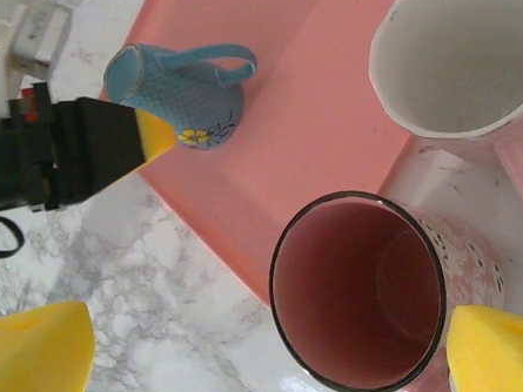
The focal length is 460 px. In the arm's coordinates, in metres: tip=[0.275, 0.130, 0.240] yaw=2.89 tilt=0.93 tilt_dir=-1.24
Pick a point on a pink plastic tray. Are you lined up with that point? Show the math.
Pink plastic tray: at (292, 17)
Where the gripper would land if it went straight down: (504, 306)
Error right in the picture ≈ -0.140 m
Error up in the picture ≈ 0.244 m
Picture right, in the arm's axes = (cos(yaw), sin(yaw)) = (cos(2.89), sin(2.89)) = (-0.969, 0.249)
Picture up, in the arm's axes = (-sin(yaw), cos(yaw)) = (-0.249, -0.969)
Move = error right × picture right + error up × picture up = -0.140 × (-0.969, 0.249) + 0.244 × (-0.249, -0.969) = (0.075, -0.271) m
Target = tip + move = (0.275, 0.130) + (0.075, -0.271) = (0.350, -0.141) m
Distance to move = √(0.075² + (-0.271)²) = 0.281 m
Lined up (within 0.02 m)? 0.281 ≥ 0.02, so no
